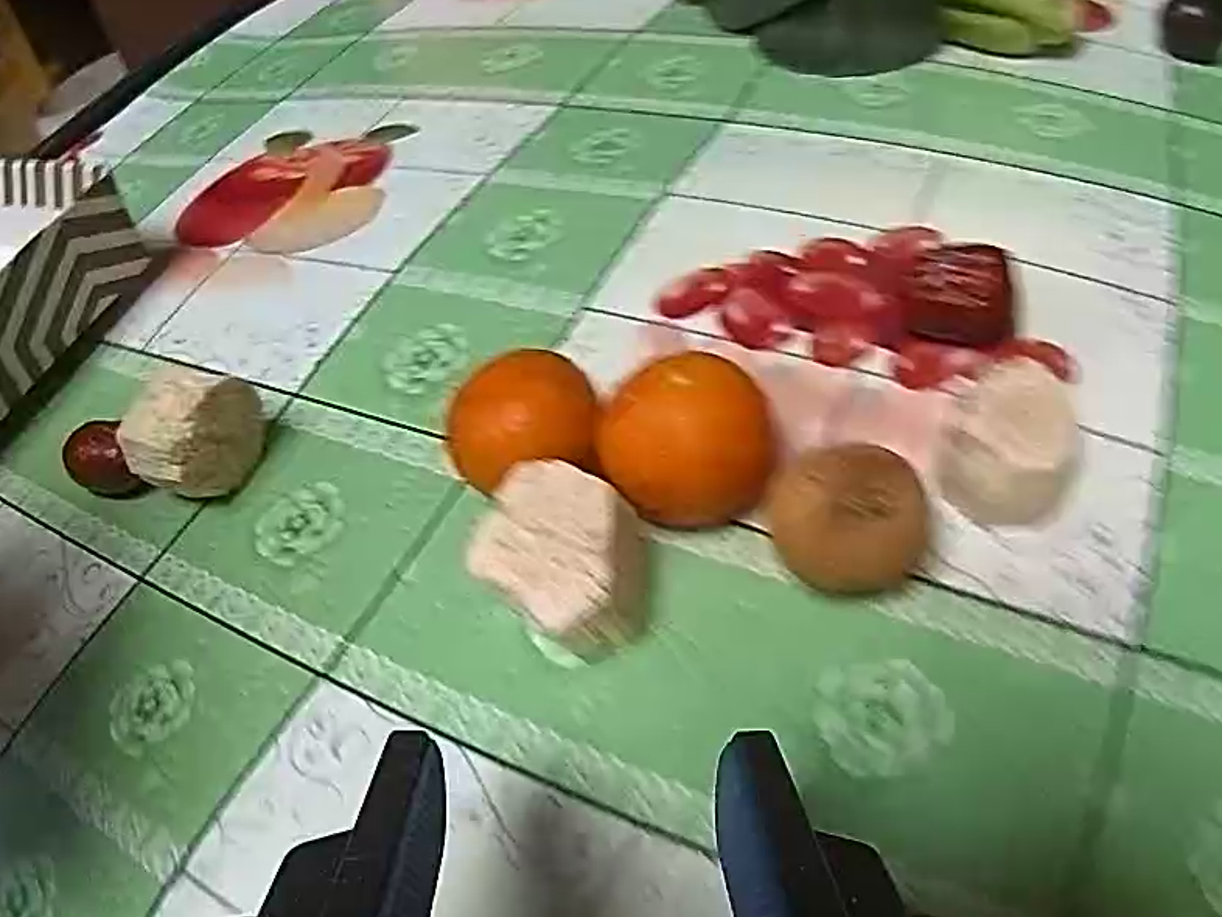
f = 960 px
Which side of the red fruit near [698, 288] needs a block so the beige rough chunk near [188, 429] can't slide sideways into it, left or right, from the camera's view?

left

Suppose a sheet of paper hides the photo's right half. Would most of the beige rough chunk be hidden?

no

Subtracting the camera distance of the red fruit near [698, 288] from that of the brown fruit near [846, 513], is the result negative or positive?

negative

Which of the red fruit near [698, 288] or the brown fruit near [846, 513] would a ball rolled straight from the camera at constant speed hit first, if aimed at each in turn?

the brown fruit

